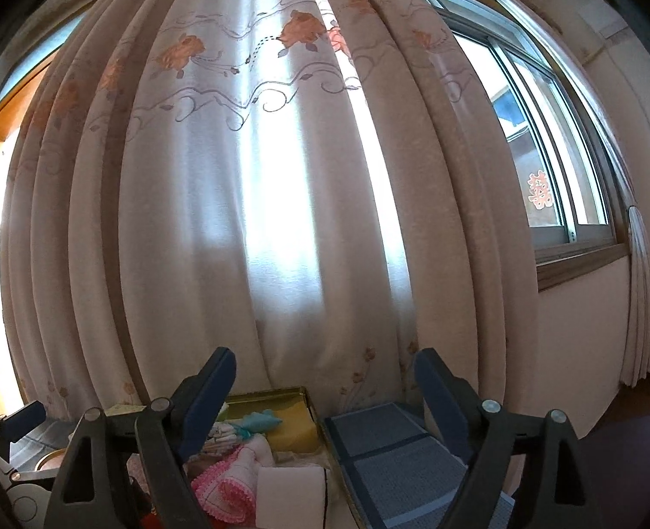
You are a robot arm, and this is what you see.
**what is distance of the white sponge at (291, 499) to the camera
Report lengths in meters.**
0.134

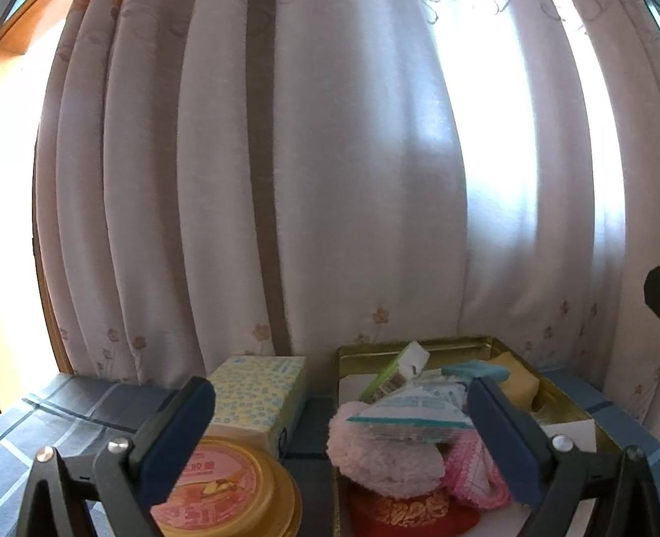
**what is distance of the red embroidered pouch at (398, 520) to the camera
Report lengths in meters.**
0.118

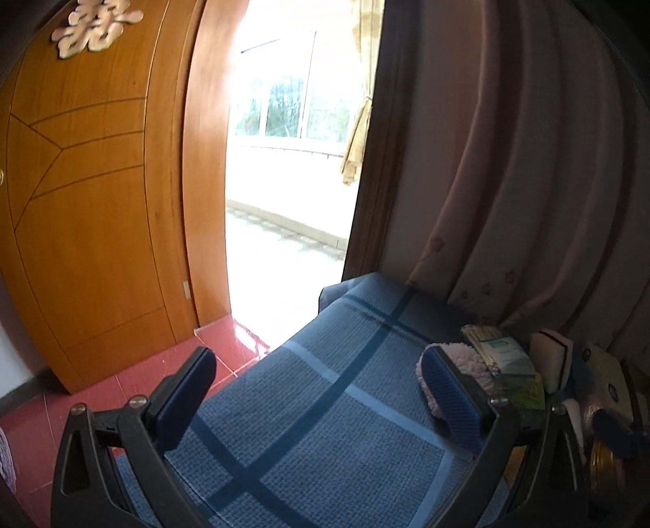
**what is distance of pixel (495, 249) to the camera
Report lengths in meters.**
0.229

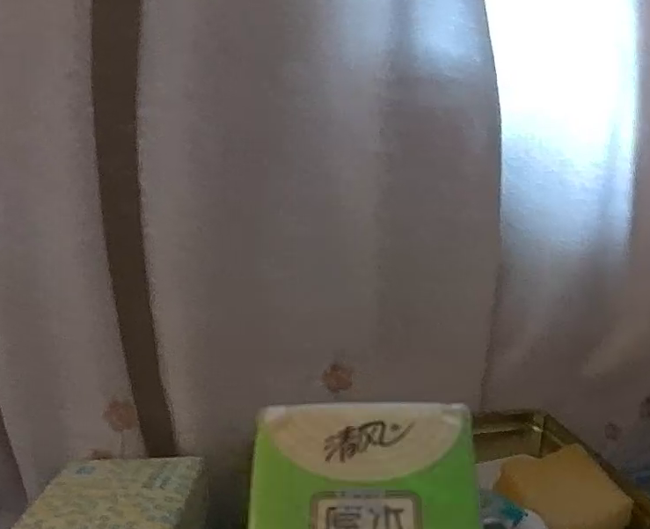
**what is distance of the curtain at (293, 107) to the camera
Report lengths in meters.**
0.270

